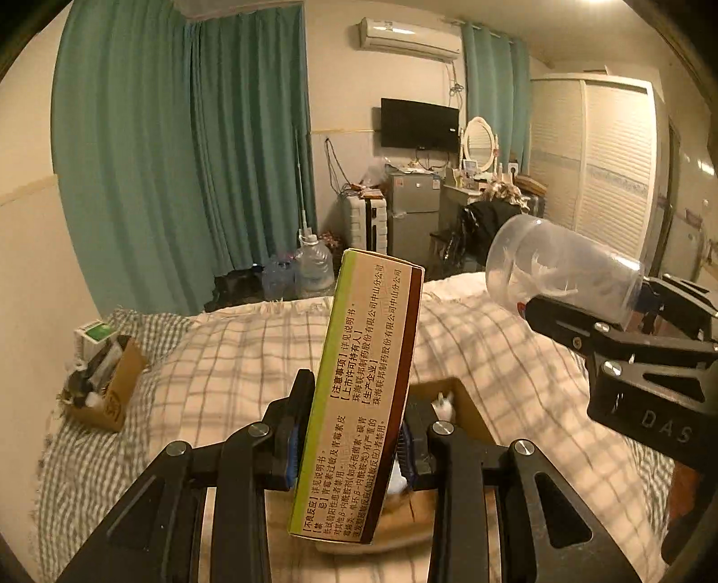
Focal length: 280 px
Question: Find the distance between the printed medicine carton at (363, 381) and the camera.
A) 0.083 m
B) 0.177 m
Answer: A

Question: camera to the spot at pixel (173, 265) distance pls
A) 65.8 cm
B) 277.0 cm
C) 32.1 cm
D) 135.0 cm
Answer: D

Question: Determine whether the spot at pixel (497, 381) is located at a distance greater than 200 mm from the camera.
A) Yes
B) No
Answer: A

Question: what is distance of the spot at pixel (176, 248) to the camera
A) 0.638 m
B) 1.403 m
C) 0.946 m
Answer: B

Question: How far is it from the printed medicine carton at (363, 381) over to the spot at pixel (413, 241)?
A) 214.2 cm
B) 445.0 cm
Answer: A

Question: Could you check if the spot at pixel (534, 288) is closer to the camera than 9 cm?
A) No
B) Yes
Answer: A

